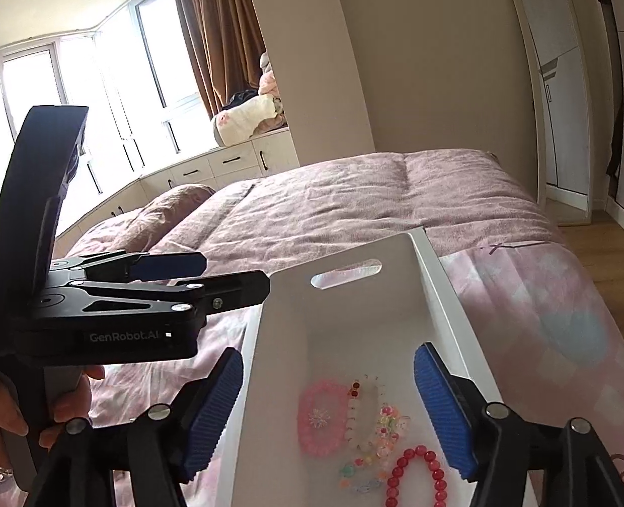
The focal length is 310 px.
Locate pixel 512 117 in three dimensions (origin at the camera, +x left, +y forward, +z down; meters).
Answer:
(-0.951, 1.157, -0.675)

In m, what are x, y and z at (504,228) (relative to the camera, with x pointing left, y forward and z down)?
(-0.283, 0.393, -0.040)

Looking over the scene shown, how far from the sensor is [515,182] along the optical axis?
1.726ft

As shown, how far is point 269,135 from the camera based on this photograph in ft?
5.75

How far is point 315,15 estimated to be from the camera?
106.0 centimetres

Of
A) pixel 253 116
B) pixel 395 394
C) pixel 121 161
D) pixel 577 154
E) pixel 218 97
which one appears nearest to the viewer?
pixel 395 394

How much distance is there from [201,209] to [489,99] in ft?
4.37

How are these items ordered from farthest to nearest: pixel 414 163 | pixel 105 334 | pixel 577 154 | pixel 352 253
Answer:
pixel 577 154, pixel 414 163, pixel 352 253, pixel 105 334

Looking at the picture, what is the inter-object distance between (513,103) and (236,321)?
59.49 inches

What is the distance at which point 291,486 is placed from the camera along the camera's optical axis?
0.20m

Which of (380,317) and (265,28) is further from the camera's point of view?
(265,28)

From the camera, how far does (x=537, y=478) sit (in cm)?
13.9

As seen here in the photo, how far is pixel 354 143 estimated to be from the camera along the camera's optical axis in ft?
4.50

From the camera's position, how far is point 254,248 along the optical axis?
606 mm

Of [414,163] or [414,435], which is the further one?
[414,163]

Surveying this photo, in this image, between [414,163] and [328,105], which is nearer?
[414,163]

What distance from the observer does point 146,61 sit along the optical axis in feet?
6.99

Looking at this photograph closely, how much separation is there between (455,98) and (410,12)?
468 mm

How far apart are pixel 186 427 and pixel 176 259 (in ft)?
0.52

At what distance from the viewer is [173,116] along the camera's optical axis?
242.3 centimetres

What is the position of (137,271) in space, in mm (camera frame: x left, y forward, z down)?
(119, 186, 11)

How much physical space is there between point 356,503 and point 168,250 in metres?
0.67

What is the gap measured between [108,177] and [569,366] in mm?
3309
